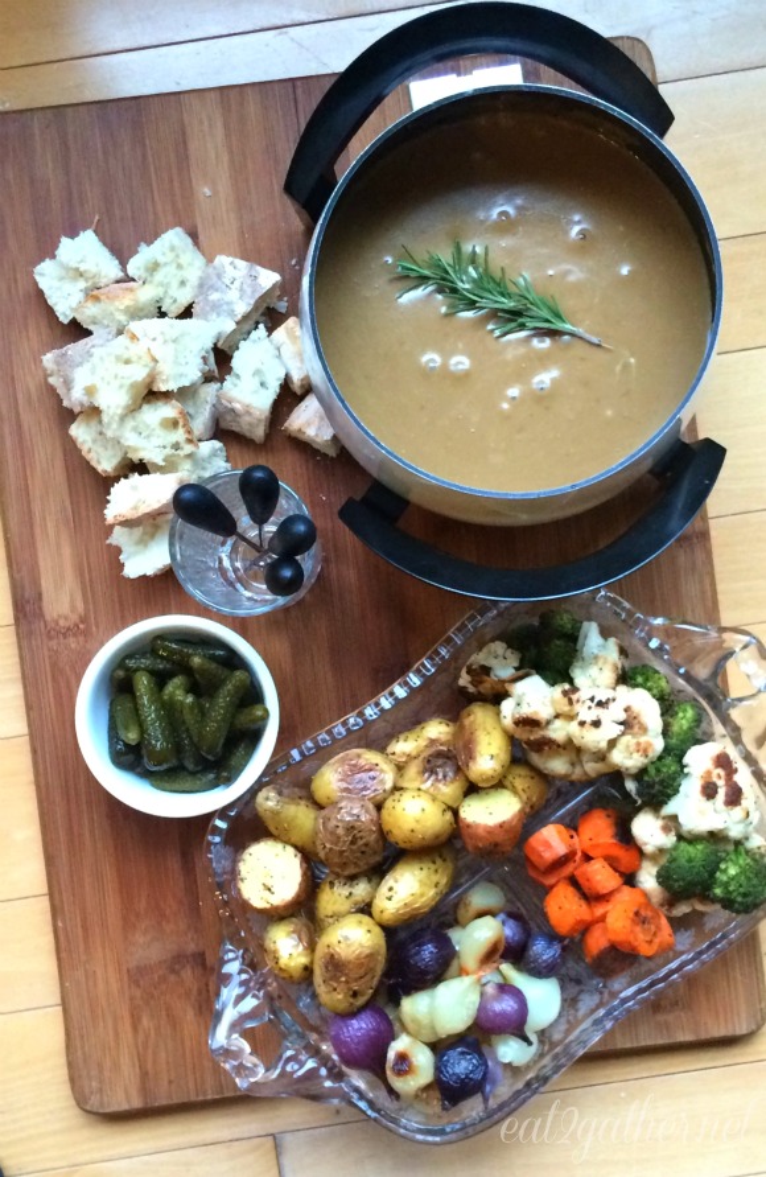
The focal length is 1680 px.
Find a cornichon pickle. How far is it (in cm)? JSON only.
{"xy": [153, 723], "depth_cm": 83.9}
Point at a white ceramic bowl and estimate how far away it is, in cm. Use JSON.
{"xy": [101, 703], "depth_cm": 85.7}
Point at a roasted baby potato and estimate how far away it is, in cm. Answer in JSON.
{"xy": [349, 963], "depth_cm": 80.8}
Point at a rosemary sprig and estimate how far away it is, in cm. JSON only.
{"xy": [486, 292], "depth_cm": 74.8}
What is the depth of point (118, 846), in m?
0.870
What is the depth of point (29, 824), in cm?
88.9
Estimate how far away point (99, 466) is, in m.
0.855
